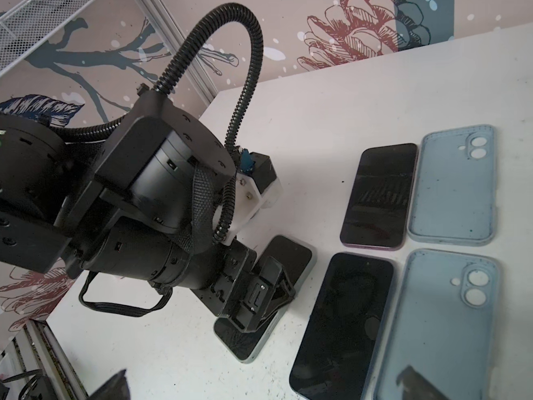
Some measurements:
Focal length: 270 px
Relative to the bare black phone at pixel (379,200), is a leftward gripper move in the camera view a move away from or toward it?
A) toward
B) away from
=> B
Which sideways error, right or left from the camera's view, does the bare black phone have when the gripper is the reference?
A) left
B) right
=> B
